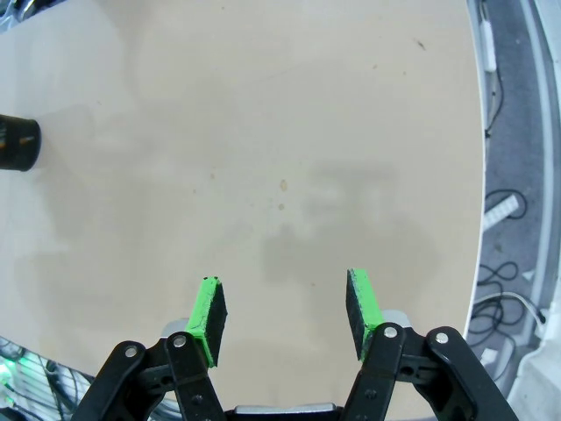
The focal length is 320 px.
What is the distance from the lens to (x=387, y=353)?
84mm

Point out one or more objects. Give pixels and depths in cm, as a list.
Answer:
- holder (16,143): 31.7 cm

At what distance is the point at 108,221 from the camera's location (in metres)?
0.35

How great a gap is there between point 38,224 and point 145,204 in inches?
7.85

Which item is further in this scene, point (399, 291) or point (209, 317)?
point (399, 291)

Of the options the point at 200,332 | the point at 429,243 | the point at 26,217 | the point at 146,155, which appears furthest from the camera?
the point at 26,217

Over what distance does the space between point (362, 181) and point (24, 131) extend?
1.496 ft

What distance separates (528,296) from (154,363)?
4.998ft

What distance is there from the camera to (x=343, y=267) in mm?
330

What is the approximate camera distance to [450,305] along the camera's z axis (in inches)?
12.68

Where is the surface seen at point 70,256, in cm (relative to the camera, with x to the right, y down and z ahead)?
(-28.7, 5.4, 36.5)

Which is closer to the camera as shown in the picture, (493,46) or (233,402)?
(233,402)

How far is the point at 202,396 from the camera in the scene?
0.07 m

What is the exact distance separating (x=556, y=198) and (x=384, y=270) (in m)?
1.32

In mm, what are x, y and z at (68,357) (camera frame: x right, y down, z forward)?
(-329, 218, 379)

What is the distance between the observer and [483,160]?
307 millimetres

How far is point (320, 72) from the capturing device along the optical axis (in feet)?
1.04

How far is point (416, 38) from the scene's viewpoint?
11.96 inches
